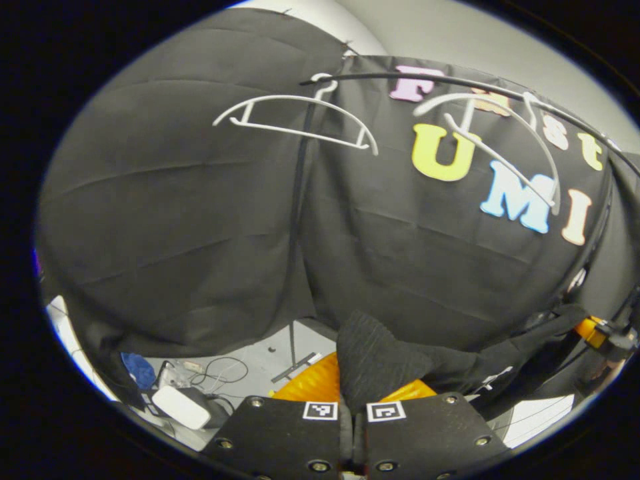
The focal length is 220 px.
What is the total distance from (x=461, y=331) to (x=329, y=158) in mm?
1330

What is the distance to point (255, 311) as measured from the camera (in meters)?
1.151

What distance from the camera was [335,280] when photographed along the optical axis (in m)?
1.244

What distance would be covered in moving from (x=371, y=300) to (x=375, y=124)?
1.118m

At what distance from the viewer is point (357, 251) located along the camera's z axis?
1.137m

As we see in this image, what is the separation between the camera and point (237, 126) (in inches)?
27.61

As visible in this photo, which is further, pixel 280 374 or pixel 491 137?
pixel 280 374

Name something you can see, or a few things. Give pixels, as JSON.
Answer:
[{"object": "jacket", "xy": [384, 357]}, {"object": "bare white hanger", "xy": [497, 143]}]

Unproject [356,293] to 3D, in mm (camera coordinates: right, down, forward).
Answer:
(206, 356, 1189)

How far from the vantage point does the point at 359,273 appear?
1.154m

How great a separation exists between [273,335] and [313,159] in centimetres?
124.1

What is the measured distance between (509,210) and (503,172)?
0.700ft

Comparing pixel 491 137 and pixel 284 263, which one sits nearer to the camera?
pixel 491 137

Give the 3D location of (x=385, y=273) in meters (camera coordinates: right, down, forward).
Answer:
(0.347, 0.205, 1.080)

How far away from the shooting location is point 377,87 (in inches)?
35.26

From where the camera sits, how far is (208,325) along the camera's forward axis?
94.0 centimetres

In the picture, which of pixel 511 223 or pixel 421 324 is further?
pixel 421 324

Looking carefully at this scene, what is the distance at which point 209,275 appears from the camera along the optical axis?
0.890 metres
